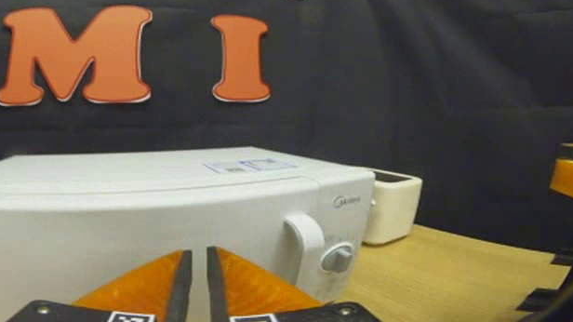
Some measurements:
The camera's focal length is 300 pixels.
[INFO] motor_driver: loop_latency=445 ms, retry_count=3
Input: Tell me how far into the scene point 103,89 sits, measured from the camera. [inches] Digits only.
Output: 21.2
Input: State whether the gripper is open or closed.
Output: Nearly closed, with a small gap
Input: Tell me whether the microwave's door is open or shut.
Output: The microwave's door is shut.
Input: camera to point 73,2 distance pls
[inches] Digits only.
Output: 18.4
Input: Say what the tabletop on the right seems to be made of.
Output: The tabletop seems to be made of light-coloured wood.
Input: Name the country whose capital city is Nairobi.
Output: Kenya
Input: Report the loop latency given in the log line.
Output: 445 ms
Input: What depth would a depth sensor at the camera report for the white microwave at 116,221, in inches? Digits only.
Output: 6.6
